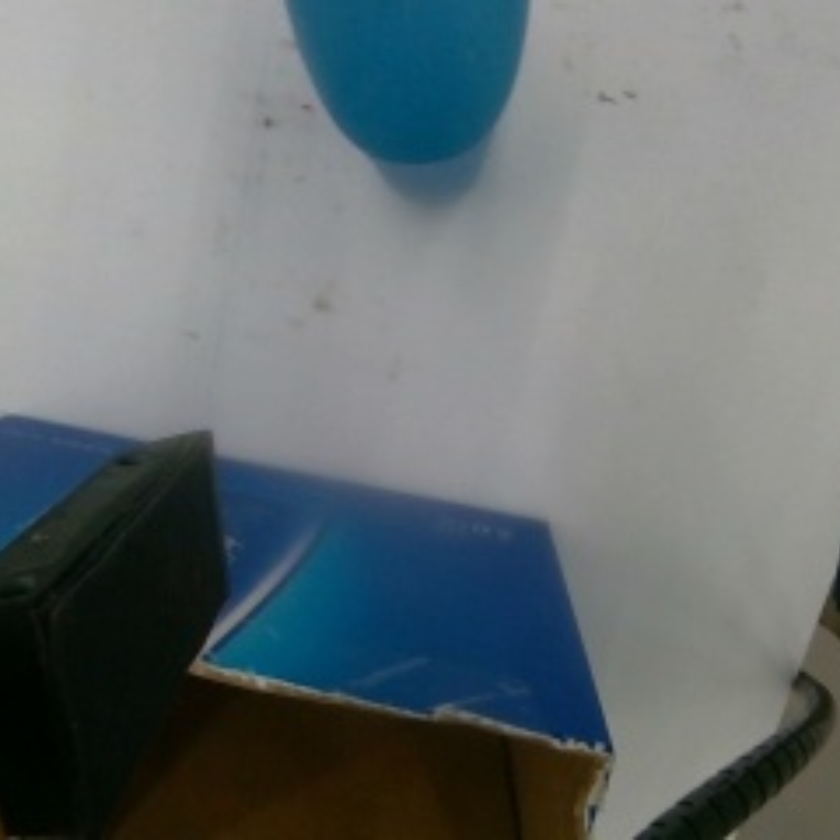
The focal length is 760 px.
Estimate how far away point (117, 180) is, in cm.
31.5
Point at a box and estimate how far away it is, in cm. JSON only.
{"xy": [355, 687], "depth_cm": 19.0}
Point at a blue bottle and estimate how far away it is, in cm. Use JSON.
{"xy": [411, 61], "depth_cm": 15.1}
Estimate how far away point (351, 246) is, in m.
0.322
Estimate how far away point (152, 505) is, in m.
0.080
